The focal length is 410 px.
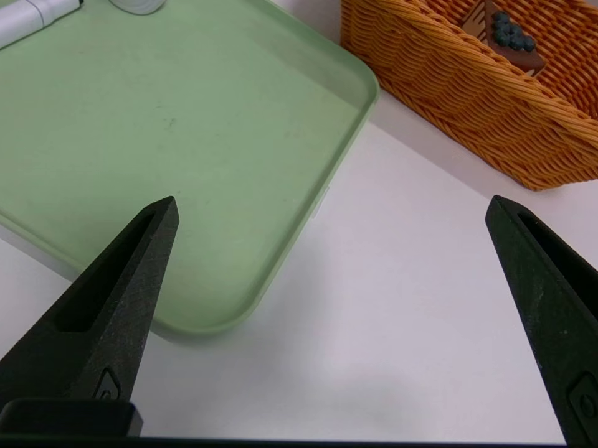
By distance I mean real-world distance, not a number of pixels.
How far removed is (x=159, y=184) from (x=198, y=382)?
0.12m

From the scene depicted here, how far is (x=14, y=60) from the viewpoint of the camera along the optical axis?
245 mm

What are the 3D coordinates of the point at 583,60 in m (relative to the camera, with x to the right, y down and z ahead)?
(0.277, -0.160, 0.394)

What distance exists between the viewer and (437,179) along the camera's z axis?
1.069ft

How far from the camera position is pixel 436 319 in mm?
262

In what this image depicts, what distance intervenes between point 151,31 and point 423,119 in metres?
0.23

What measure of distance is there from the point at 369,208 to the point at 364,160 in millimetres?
43

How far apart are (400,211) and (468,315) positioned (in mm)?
85

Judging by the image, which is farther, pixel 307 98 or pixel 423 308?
pixel 307 98

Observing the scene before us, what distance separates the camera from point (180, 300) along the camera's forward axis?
211 millimetres

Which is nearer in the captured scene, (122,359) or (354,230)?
(122,359)

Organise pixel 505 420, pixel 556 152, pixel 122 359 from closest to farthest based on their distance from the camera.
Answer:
pixel 122 359, pixel 505 420, pixel 556 152

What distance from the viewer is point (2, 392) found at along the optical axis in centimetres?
6.0

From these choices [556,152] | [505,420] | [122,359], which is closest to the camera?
[122,359]

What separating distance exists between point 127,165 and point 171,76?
0.08m

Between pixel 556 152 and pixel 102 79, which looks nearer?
pixel 102 79

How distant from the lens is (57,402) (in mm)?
57

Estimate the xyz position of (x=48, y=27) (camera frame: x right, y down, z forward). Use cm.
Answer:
(-16.7, -13.1, 26.5)

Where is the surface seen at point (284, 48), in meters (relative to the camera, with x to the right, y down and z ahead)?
(-0.012, -0.145, 0.335)

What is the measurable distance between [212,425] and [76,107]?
0.20 meters

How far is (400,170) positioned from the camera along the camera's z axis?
0.32 m

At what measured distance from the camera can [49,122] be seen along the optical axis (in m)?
0.23

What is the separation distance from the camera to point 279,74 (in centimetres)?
31.8
